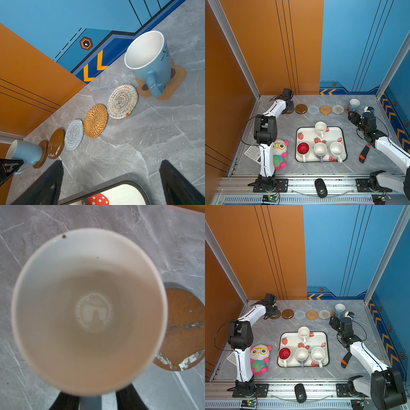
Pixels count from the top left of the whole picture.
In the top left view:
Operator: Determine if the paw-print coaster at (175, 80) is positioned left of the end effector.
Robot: no
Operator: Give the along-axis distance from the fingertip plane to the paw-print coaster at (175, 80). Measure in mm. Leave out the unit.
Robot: 199
